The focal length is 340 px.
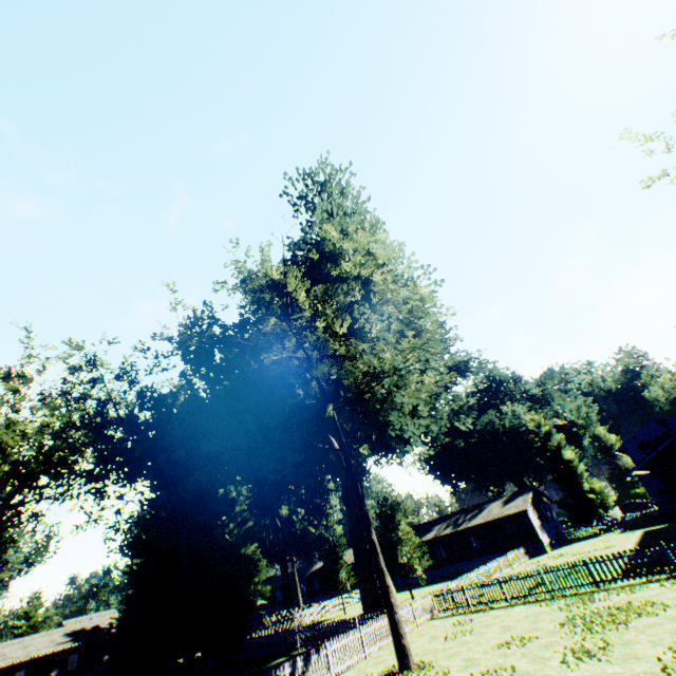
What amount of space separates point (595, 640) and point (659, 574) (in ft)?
28.1

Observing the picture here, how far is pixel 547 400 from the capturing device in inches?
2491

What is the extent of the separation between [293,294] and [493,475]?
5007 cm

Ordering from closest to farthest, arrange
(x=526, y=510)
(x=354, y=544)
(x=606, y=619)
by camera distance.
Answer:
(x=606, y=619) < (x=354, y=544) < (x=526, y=510)

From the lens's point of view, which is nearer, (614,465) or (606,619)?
(606,619)

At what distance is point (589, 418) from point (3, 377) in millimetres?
71218

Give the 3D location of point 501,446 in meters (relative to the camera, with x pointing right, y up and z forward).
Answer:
(26.19, -17.38, 54.25)

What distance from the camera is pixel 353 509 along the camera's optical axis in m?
31.3

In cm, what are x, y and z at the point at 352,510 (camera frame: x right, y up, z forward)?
(132, -1600, 3131)

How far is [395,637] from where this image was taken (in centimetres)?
1423

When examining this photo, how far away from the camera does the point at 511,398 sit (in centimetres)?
5866

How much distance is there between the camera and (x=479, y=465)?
53.4 meters

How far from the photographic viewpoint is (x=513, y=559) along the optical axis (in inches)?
1328

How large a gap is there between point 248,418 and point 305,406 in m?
6.03

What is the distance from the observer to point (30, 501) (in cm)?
3089

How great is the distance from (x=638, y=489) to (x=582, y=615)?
2813 inches

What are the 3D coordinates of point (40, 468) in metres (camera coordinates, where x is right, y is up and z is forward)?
(-24.12, -10.58, 27.42)

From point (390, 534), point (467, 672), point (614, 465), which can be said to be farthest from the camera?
point (614, 465)

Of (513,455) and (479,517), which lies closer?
(479,517)

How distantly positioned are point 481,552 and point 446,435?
65.5 feet

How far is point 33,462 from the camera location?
27.7 meters

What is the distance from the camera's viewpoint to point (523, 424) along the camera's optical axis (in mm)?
53625

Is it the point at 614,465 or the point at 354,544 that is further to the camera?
the point at 614,465
